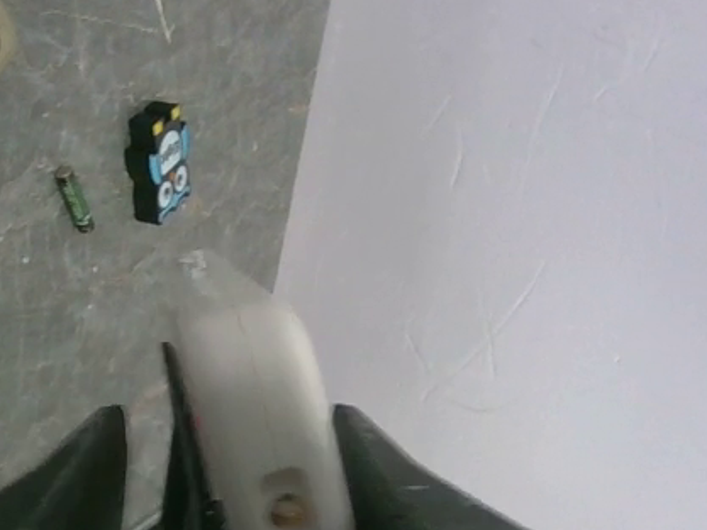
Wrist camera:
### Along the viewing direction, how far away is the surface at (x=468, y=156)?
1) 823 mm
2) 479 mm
1) 823 mm

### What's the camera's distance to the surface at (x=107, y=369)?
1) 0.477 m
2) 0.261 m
1) 0.477 m

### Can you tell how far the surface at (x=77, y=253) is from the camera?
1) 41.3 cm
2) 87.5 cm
1) 41.3 cm

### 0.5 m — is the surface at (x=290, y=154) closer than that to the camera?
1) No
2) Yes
1) No

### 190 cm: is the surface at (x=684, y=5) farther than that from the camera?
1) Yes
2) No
2) No

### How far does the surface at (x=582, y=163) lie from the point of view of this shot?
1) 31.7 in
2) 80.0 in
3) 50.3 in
1) 31.7 in

